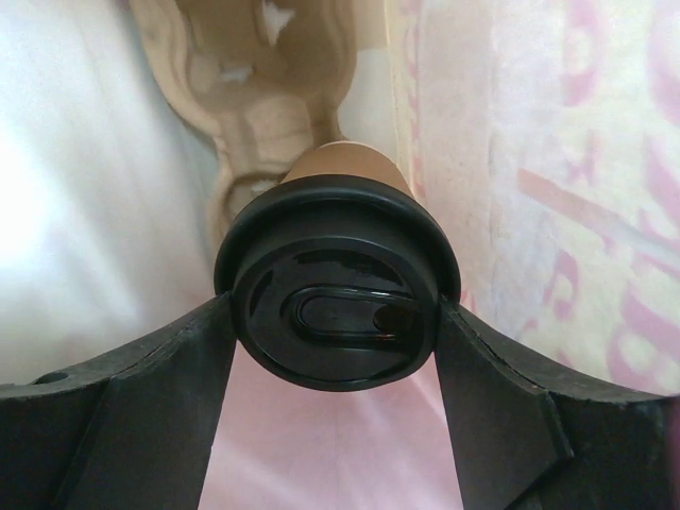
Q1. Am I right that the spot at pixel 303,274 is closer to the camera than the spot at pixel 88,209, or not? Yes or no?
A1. Yes

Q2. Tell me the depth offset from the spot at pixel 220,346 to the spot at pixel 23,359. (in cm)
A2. 10.0

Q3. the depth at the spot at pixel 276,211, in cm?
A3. 13.5

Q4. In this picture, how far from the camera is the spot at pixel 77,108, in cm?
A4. 21.3

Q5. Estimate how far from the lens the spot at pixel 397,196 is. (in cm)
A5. 13.5

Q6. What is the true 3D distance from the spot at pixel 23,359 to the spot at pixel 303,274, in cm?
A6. 20.0

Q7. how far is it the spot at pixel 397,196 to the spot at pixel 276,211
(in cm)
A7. 3.9

